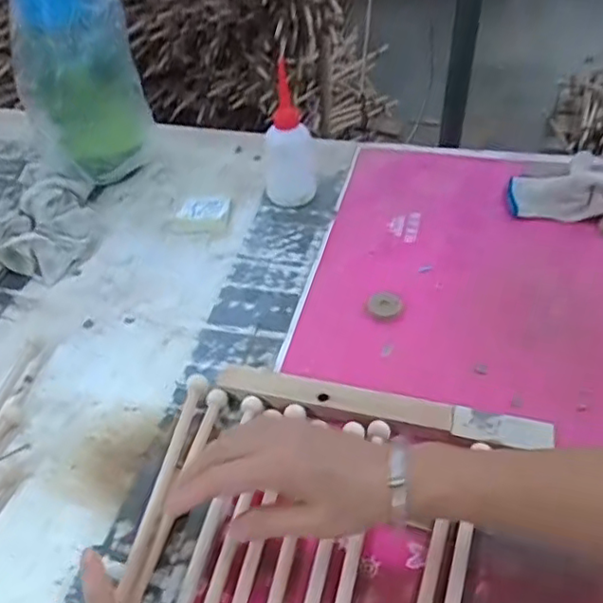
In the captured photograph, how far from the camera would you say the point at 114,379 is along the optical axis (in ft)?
1.957

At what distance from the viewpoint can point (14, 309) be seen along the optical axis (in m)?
0.671

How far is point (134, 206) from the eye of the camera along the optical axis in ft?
2.641

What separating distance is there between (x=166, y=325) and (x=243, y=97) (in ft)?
2.730

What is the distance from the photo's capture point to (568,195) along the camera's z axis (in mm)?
704

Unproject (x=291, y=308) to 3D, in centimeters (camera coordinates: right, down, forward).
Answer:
(-1.1, 0.8, 65.2)

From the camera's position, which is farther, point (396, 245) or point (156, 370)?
point (396, 245)

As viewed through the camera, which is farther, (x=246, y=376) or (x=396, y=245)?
(x=396, y=245)

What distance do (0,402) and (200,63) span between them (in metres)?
0.940

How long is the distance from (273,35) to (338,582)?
105.4 centimetres

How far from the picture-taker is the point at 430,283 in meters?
0.656

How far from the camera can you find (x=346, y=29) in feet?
6.131

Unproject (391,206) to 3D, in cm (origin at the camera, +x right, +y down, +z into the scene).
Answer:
(11.2, -11.9, 77.1)

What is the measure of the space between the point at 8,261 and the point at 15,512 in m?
0.316

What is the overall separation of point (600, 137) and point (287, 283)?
1.234 m

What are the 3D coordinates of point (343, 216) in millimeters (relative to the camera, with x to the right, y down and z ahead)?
(52, -105, 763)

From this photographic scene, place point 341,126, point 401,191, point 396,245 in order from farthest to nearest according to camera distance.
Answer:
point 341,126 → point 401,191 → point 396,245

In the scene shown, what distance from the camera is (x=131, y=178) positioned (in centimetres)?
83.0

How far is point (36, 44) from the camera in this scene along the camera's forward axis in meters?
0.708

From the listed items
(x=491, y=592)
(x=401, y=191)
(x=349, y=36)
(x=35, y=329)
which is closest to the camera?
(x=491, y=592)

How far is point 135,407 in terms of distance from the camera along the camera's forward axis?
1.881 feet

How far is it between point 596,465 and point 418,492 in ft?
0.362

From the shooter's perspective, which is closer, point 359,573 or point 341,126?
point 359,573
